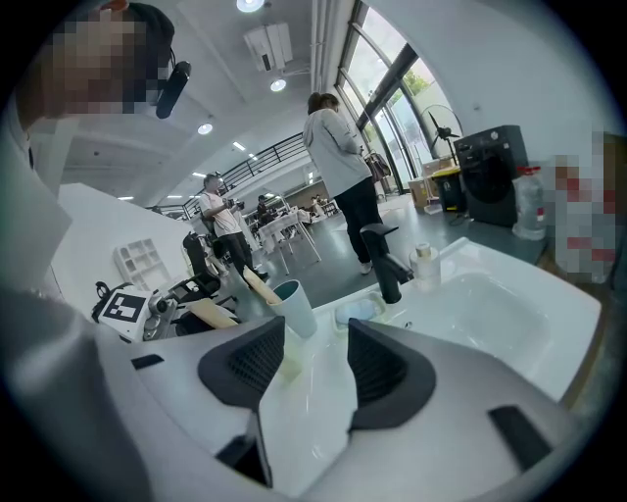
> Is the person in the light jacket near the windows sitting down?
No, that person is standing.
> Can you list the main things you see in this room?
Sink, faucet, cup, soap dish, bottles, washing machine, fan, people, tables, shelf, windows
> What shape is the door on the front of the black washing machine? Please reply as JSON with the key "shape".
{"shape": "round"}
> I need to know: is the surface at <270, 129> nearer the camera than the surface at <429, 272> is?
No.
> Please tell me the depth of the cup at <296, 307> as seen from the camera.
0.27 meters.
